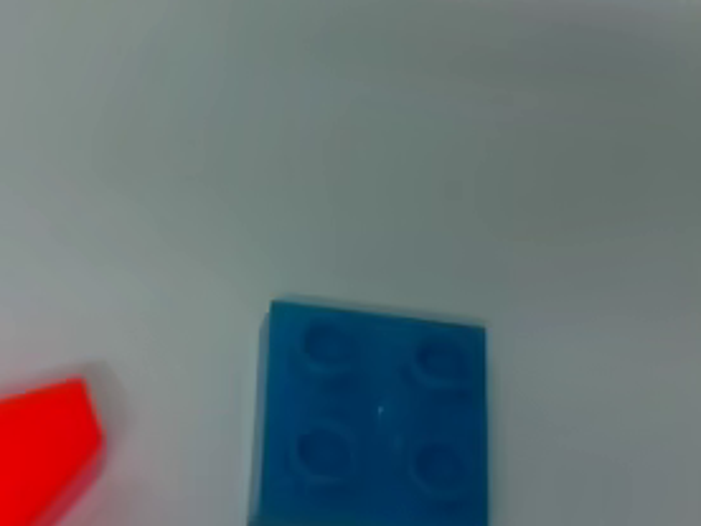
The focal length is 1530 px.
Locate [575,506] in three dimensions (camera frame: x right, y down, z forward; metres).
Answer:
(0.031, 0.034, 0.216)

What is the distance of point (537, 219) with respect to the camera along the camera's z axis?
23.6cm

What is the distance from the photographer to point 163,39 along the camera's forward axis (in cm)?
23.7

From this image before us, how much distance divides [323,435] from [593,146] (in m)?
0.07

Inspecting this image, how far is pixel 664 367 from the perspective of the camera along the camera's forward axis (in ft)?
0.75

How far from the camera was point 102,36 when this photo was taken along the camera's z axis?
235 mm

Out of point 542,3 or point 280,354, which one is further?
point 542,3

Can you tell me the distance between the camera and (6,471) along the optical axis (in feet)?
0.62

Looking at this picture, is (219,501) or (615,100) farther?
(615,100)

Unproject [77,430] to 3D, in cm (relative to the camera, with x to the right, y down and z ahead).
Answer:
(-3.4, 2.1, 19.2)

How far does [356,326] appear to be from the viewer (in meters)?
0.21

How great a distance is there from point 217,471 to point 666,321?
0.235 feet

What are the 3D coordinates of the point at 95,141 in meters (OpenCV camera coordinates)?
(-0.038, -0.018, 0.226)

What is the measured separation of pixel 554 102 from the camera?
0.808 feet

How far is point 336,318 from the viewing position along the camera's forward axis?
21.3 centimetres

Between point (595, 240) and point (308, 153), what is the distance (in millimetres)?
45

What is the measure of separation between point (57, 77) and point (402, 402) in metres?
0.07

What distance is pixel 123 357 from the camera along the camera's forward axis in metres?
0.21

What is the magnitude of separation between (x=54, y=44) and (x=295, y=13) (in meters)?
0.04
